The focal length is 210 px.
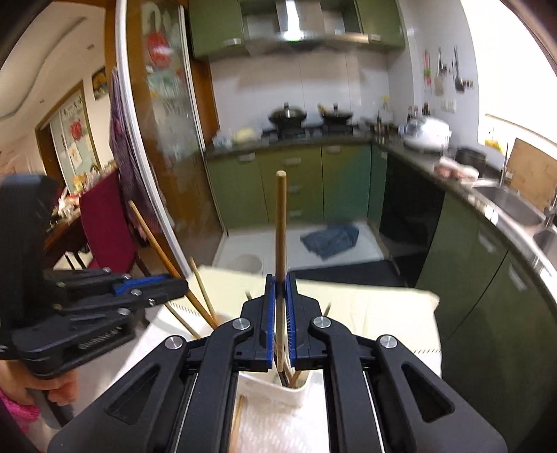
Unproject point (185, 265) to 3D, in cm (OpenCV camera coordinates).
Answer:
(-52.6, 20.0, 115.1)

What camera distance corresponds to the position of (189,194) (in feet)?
4.366

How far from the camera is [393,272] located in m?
1.331

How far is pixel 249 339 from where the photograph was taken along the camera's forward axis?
2.98 inches

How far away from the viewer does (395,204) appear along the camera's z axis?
1211 mm

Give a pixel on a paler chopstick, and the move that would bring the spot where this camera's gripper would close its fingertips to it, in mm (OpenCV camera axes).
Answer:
(281, 227), offset (1, -38, -21)

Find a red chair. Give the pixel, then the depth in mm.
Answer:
[104, 227], 850 mm

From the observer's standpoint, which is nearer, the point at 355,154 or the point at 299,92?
the point at 355,154

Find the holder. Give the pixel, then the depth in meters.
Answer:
[278,388], 0.170 meters

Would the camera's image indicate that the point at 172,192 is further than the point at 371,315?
Yes

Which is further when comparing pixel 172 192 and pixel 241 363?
pixel 172 192

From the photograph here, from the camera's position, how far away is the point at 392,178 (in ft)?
3.943

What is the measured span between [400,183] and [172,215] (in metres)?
1.332

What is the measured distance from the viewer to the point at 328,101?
1719 millimetres

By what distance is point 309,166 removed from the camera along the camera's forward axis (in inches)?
61.58

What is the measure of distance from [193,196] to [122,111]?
76.5 centimetres

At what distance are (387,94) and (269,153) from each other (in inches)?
55.72

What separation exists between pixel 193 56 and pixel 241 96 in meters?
0.629

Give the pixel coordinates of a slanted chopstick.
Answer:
(151, 238)

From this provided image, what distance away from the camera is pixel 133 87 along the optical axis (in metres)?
0.708

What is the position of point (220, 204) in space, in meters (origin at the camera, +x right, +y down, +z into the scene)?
(-0.476, -0.219, 1.793)
